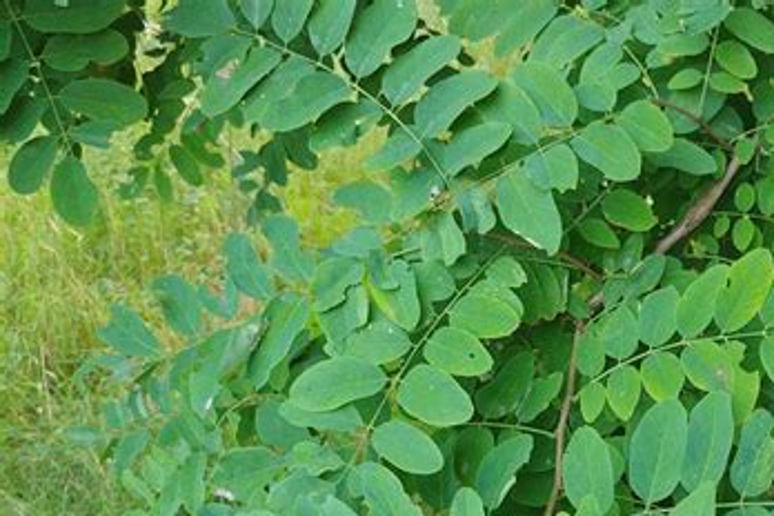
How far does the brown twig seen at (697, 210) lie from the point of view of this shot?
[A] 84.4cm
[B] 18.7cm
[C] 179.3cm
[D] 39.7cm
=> A
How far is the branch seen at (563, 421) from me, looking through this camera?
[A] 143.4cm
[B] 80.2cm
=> B
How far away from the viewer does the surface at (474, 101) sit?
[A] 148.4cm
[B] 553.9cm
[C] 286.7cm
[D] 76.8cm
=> D
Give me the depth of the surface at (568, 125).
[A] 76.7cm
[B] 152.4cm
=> A
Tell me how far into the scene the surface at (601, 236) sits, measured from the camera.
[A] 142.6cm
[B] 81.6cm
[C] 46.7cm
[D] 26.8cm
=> B
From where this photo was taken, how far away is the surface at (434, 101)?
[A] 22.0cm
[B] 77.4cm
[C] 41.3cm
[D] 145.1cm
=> B
